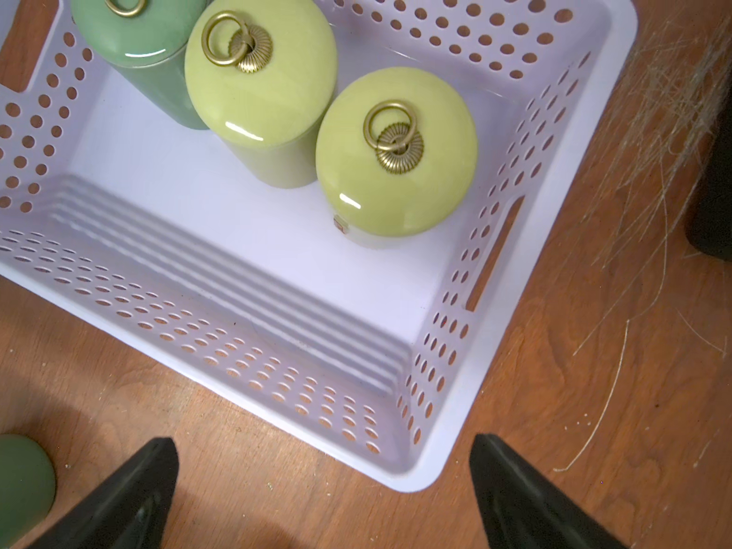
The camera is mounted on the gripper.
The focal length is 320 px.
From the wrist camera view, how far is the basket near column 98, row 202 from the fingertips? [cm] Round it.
27 centimeters.
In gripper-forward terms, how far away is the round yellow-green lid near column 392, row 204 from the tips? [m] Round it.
0.09 meters.
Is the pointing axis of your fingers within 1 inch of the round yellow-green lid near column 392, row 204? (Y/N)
N.
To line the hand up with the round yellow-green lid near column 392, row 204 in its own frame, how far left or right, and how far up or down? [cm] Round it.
Right 3 centimeters / up 5 centimeters.
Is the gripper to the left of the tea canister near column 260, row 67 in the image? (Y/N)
N.
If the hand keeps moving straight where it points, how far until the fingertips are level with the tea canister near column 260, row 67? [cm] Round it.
12 centimeters.
